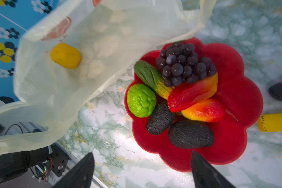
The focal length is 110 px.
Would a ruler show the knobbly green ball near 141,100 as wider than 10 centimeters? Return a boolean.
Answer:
false
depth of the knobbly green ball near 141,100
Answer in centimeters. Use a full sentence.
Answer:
By my estimate, the knobbly green ball near 141,100 is 21.6 centimeters from the camera.
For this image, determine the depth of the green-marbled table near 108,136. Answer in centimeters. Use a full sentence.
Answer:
In this image, the depth of the green-marbled table near 108,136 is roughly 32.7 centimeters.
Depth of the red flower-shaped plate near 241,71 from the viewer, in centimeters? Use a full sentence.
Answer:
The depth of the red flower-shaped plate near 241,71 is 19.5 centimeters.
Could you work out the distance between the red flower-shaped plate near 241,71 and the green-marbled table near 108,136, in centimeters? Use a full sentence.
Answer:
The distance of the red flower-shaped plate near 241,71 from the green-marbled table near 108,136 is about 34.2 centimeters.
